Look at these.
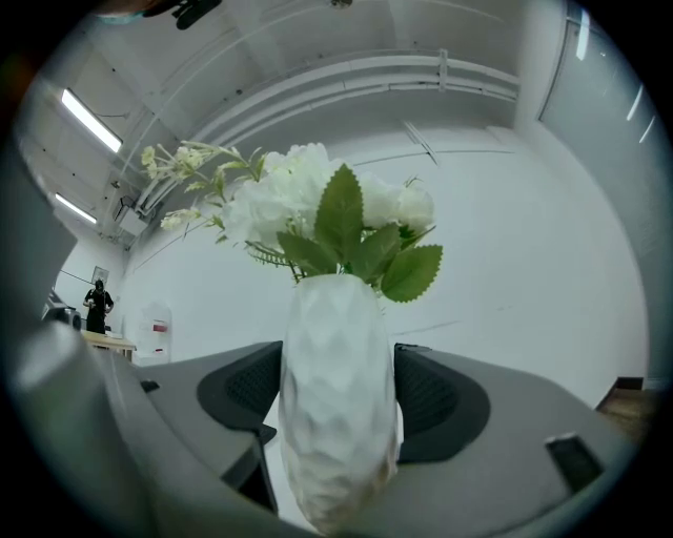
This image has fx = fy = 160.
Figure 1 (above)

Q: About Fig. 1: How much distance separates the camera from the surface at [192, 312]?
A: Approx. 1063 millimeters
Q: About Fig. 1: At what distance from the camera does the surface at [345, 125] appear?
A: Approx. 1445 millimeters
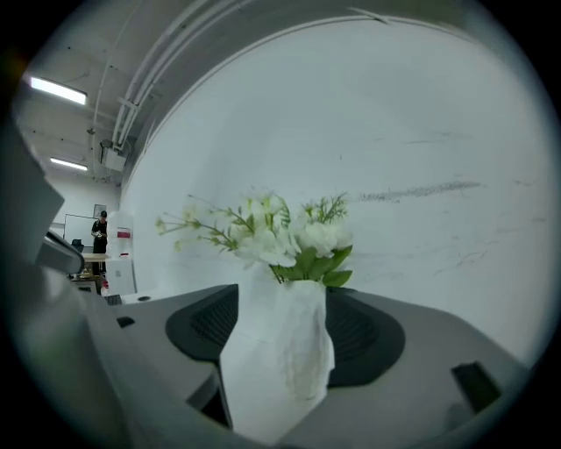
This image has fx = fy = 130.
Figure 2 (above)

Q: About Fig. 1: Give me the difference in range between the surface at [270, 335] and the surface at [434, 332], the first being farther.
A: Approx. 193 millimeters
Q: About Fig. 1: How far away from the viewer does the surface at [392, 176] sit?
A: Approx. 997 millimeters
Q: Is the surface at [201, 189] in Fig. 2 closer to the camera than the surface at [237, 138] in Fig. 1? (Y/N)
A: Y
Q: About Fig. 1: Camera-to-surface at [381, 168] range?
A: Approx. 1049 millimeters
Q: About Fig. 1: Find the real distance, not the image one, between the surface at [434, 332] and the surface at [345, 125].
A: Approx. 2096 millimeters
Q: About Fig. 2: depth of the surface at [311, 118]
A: Approx. 272 millimeters
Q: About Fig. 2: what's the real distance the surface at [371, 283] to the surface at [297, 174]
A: Approx. 259 millimeters
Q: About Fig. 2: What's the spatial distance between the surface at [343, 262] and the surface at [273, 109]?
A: Approx. 444 millimeters
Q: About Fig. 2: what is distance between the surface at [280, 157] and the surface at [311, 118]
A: Approx. 128 millimeters
